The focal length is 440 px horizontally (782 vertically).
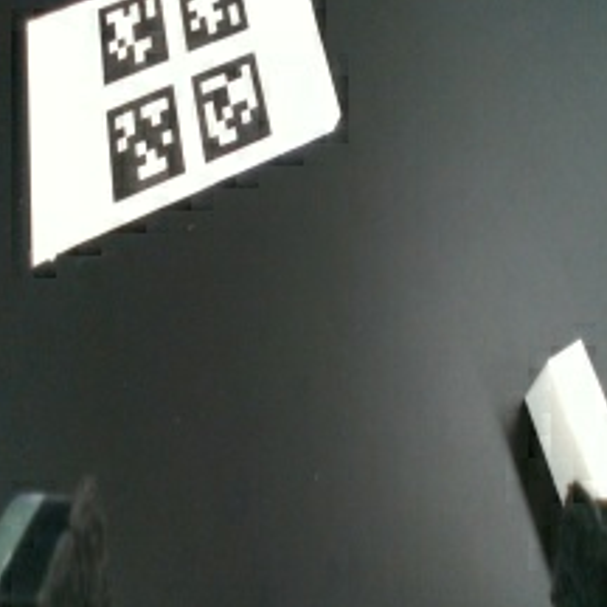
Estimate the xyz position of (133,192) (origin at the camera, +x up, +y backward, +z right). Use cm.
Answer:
(4.2, -29.9, -11.4)

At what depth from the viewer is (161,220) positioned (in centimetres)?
29.3

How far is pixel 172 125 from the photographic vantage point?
314mm

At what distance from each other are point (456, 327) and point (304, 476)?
10.6cm

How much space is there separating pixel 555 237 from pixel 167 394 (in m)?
0.250

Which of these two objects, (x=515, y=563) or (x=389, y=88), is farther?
(x=389, y=88)

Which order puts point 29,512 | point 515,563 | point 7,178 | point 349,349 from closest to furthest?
point 29,512 < point 515,563 < point 349,349 < point 7,178

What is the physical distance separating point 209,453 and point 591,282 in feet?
0.795

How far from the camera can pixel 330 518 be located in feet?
0.787

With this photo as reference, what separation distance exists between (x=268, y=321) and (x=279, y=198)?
0.174 ft

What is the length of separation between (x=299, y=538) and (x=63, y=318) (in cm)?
16.2

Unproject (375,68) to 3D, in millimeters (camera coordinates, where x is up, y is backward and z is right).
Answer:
(98, -330, 53)

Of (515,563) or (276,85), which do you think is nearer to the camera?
(515,563)

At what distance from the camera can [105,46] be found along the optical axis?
335 mm

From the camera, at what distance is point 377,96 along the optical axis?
322 millimetres

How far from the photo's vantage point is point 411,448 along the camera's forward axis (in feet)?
0.821

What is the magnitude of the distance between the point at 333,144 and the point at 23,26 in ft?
0.801

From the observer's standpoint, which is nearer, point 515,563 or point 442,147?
point 515,563

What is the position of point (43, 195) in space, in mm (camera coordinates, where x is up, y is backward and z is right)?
(41, -298, -173)

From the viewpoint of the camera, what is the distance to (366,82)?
326mm

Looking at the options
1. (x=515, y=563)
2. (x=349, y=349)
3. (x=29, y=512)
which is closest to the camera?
(x=29, y=512)

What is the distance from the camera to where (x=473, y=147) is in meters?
0.309

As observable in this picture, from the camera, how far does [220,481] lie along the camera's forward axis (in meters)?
0.246
